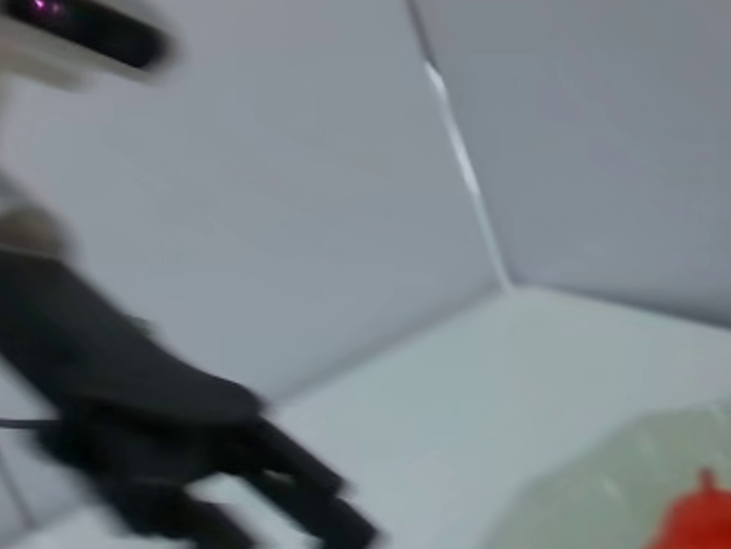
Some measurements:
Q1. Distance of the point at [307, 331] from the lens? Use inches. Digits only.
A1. 37.6

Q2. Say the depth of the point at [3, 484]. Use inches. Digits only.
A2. 34.6

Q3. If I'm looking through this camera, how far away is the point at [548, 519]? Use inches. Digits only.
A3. 22.2

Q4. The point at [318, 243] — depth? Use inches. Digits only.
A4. 37.4

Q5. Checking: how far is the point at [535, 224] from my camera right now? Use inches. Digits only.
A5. 37.7

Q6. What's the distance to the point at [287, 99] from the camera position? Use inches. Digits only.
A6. 36.4

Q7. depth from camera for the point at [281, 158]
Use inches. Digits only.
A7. 36.6

